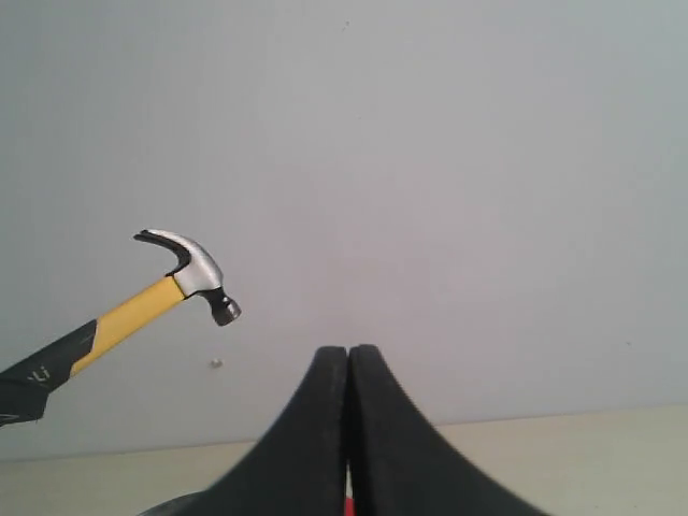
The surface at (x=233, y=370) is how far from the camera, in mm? It's 708 mm away.
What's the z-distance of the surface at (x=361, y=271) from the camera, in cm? Estimated at 64.7 cm.
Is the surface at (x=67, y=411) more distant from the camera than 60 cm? Yes
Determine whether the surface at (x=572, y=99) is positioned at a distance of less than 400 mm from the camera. No
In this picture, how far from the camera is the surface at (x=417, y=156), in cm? Somewhere near 60.2 cm.
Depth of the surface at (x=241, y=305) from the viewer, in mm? The depth is 680 mm.
